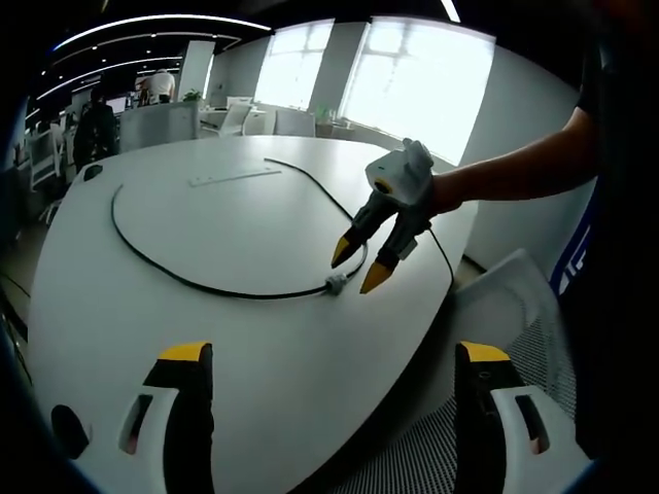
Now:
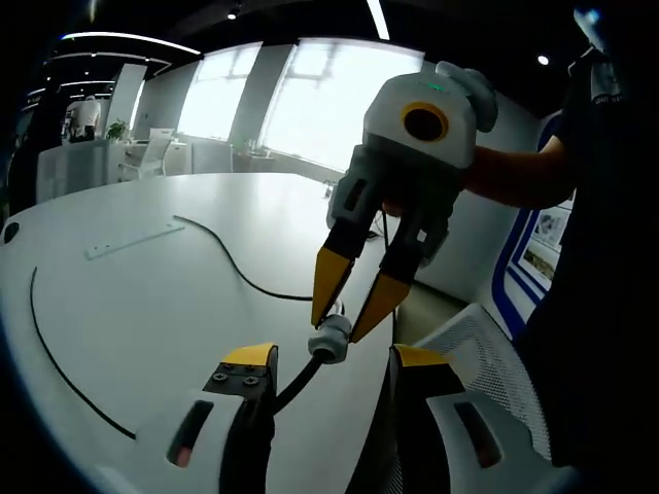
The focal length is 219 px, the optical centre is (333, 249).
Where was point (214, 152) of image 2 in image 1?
[297, 118]
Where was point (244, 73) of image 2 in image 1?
[320, 48]
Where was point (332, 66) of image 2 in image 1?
[407, 44]
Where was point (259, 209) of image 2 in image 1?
[346, 167]
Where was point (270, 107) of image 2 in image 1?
[349, 80]
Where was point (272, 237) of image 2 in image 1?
[359, 188]
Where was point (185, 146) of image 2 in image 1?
[265, 113]
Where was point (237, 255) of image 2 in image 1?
[330, 195]
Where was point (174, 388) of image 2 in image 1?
[273, 271]
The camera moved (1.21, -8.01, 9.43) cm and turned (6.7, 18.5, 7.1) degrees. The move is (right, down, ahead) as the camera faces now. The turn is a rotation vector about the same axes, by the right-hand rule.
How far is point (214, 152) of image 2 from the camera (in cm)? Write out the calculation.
In image 1: (297, 118)
Lens distortion: too large to triangulate
Depth ~ 158.3 cm
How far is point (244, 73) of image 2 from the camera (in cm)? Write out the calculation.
In image 1: (320, 48)
Lens distortion: too large to triangulate
Depth ~ 254.9 cm
